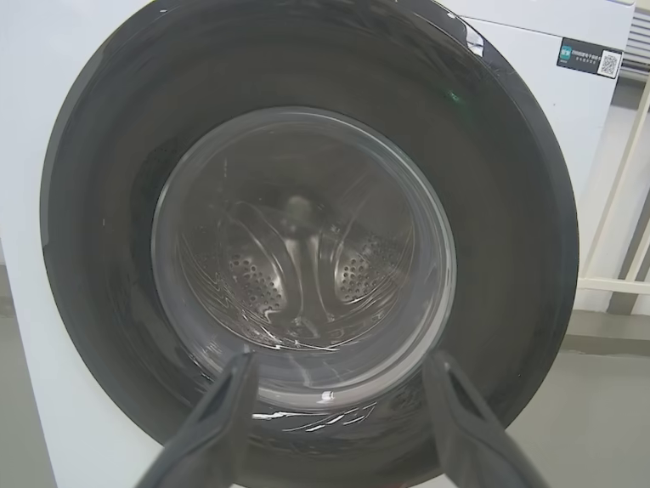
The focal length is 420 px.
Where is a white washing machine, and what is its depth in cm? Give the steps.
Position in the image: (289, 168)
Edges: (8, 273), (575, 273)
Size in the image = 575 - 8 = 567 px
True size ≈ 54.7 cm
Depth = focal length × true size / size in the image = 420 × 54.7 / 567 = 40.5 cm
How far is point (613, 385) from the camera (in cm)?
120.6
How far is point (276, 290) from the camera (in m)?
0.49
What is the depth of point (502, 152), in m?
0.36
